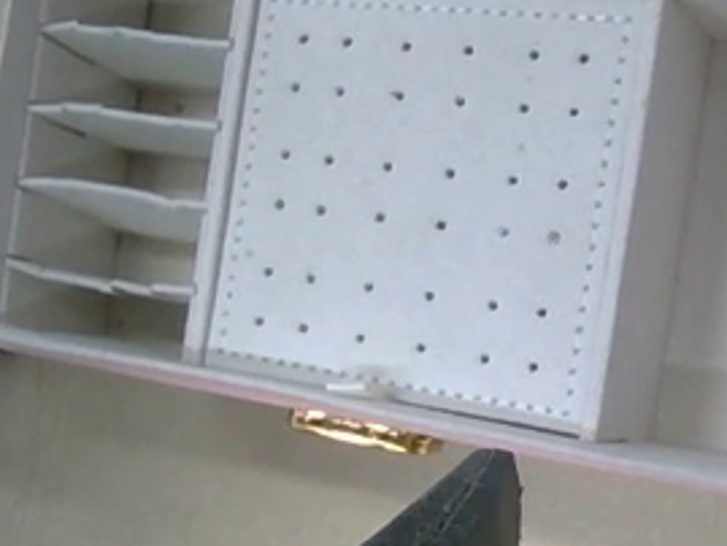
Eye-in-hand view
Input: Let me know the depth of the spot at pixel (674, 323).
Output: About 0.270 metres.
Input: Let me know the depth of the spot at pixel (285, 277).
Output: About 0.295 metres.
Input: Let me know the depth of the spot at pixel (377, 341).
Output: About 0.279 metres.
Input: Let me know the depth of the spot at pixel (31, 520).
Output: About 0.437 metres.
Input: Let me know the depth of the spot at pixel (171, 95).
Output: About 0.353 metres.
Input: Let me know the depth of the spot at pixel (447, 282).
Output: About 0.270 metres.
